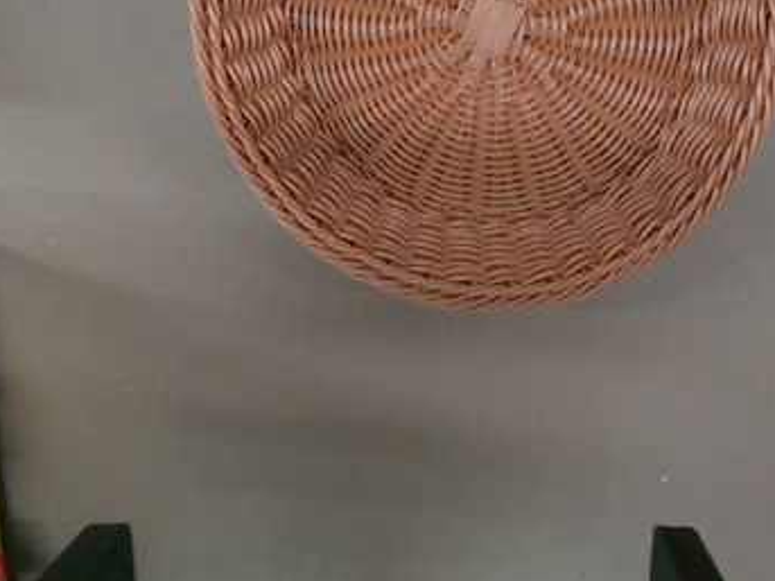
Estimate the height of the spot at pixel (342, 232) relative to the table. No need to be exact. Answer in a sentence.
The spot at pixel (342, 232) is 5 centimetres above the table.
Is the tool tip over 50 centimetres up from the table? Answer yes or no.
no
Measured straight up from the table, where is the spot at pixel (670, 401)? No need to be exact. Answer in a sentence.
The spot at pixel (670, 401) is 0 centimetres above the table.
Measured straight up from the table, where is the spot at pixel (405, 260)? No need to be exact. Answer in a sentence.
The spot at pixel (405, 260) is 5 centimetres above the table.
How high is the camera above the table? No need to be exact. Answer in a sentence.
The camera is 49 centimetres above the table.
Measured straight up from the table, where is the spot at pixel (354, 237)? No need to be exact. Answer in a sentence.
The spot at pixel (354, 237) is 5 centimetres above the table.
